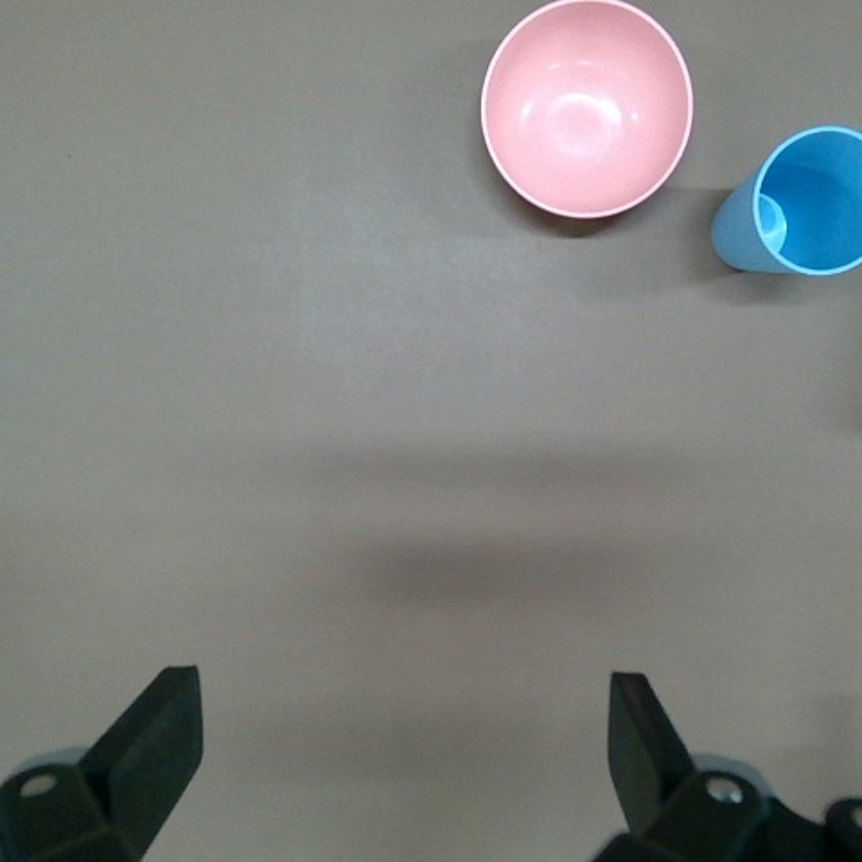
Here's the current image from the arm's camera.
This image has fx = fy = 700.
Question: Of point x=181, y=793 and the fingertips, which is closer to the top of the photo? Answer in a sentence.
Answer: The fingertips are nearer the top of the photo than point x=181, y=793.

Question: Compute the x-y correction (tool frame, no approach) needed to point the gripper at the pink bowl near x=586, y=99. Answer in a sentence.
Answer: To aim the arm at the pink bowl near x=586, y=99, jog it 10.2 cm right and 25.0 cm up.

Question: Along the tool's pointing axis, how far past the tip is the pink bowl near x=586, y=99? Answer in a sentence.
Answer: Along the gripper's pointing direction, the pink bowl near x=586, y=99 lies ahead of the fingertips by 33.7 cm.

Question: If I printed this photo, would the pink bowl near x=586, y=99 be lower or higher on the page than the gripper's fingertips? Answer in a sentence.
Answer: In the photo, the pink bowl near x=586, y=99 appears higher than the gripper's fingertips.

